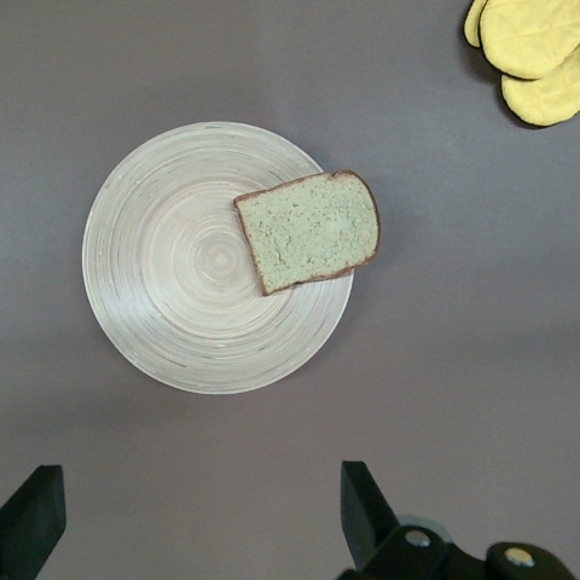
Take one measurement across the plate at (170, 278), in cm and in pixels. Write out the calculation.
Physical span: about 30.3 cm
Edge pixels: (171, 129), (253, 389)
Span in the image = sqrt((253 - 171)^2 + (389 - 129)^2) = 273 px
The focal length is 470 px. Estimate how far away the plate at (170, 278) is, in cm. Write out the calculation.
Depth = focal length * physical span / span in the image = 470 * 30.3 / 273 = 52.2 cm
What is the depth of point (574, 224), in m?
0.536
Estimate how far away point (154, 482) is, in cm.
59.9
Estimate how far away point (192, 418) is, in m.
0.589
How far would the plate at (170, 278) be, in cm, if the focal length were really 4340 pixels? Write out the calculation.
Depth = focal length * physical span / span in the image = 4340 * 30.3 / 273 = 481.7 cm
